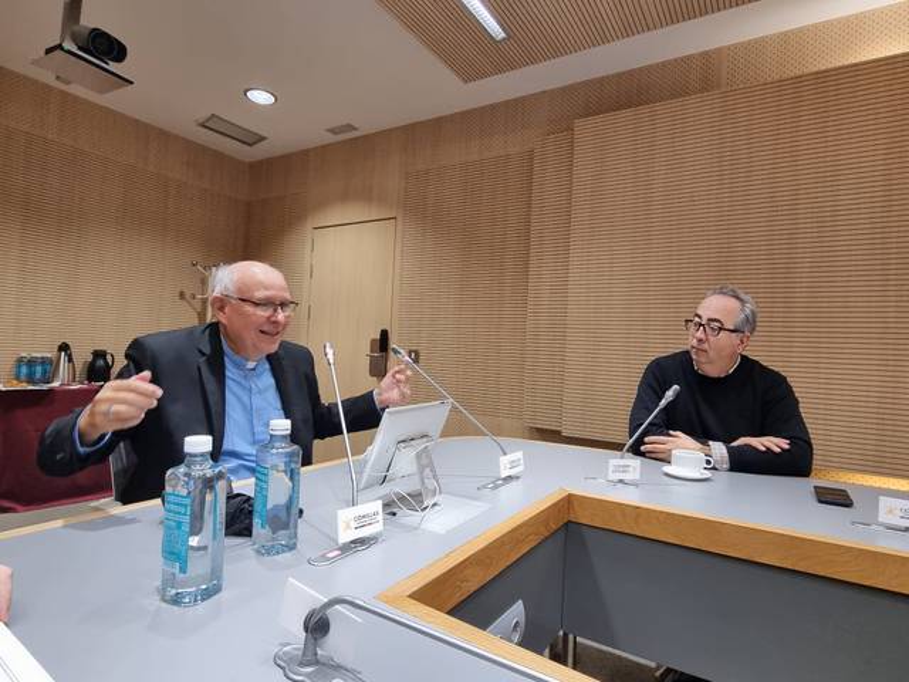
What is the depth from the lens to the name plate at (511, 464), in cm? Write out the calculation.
Edge pixels: (511, 452), (511, 477)
Real size across the line of sight ≈ 7.4 cm
Size in pixels = 477 - 452 = 25 px
Focal length ≈ 500 px
Distance from the camera = focal length × real size / size in pixels = 500 × 7.4 / 25 = 148.0 cm
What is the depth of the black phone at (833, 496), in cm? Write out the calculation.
Edge pixels: (813, 493), (852, 499)
Real size across the line of sight ≈ 10.4 cm
Size in pixels = √((852 - 813)² + (499 - 493)²) = 39 px
Distance from the camera = focal length × real size / size in pixels = 500 × 10.4 / 39 = 133.3 cm
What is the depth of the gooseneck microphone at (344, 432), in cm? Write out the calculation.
Edge pixels: (327, 341), (356, 504)
Real size across the line of sight ≈ 39.2 cm
Size in pixels = √((356 - 327)² + (504 - 341)²) = 166 px
Distance from the camera = focal length × real size / size in pixels = 500 × 39.2 / 166 = 118.1 cm
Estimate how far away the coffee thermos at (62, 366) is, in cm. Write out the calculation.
Edge pixels: (66, 341), (62, 385)
Real size across the line of sight ≈ 31.1 cm
Size in pixels = √((66 - 62)² + (385 - 341)²) = 44 px
Distance from the camera = focal length × real size / size in pixels = 500 × 31.1 / 44 = 353.4 cm
